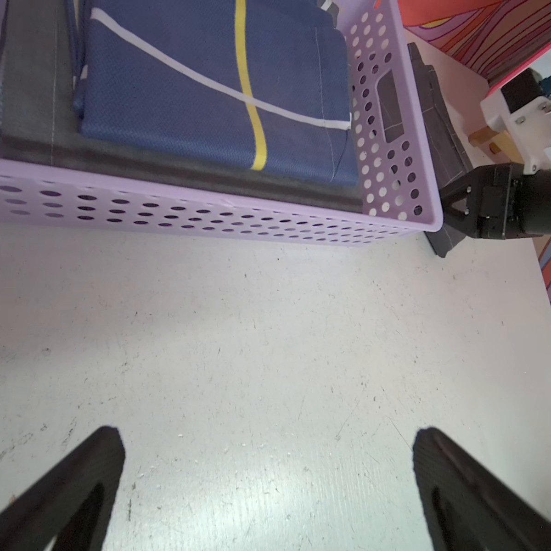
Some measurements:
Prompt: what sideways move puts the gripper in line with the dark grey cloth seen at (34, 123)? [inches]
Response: 5 in left

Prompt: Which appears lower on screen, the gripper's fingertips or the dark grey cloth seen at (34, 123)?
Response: the gripper's fingertips

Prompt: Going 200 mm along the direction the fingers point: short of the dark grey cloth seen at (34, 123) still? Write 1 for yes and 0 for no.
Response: 0

